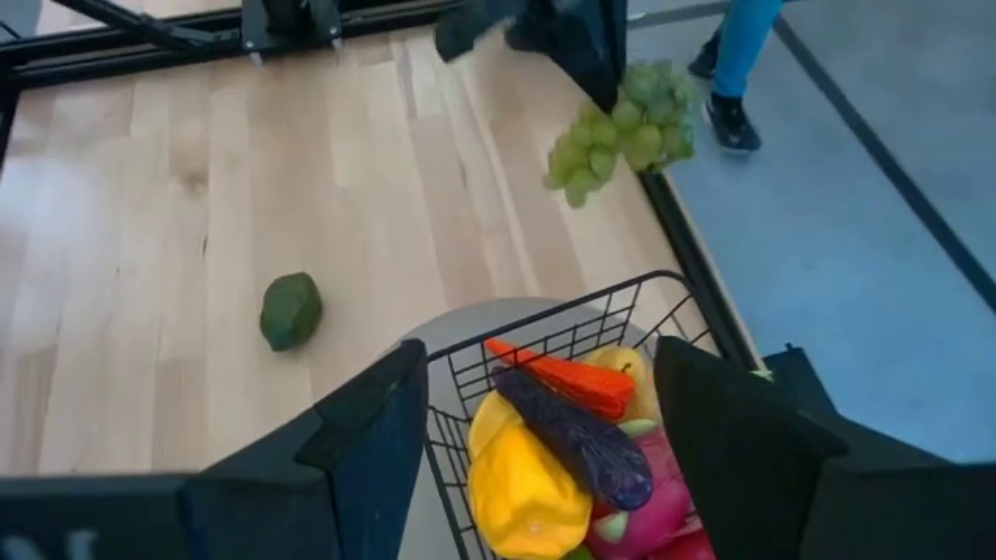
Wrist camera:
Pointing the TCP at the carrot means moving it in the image down.
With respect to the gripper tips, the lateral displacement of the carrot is sixty-seven millimetres right.
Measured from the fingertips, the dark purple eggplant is two hundred twenty-four millimetres away.
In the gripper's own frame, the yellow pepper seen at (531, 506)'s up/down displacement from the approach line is one hundred eighty-six millimetres down.
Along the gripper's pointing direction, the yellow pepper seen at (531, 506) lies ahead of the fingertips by one hundred forty-five millimetres.
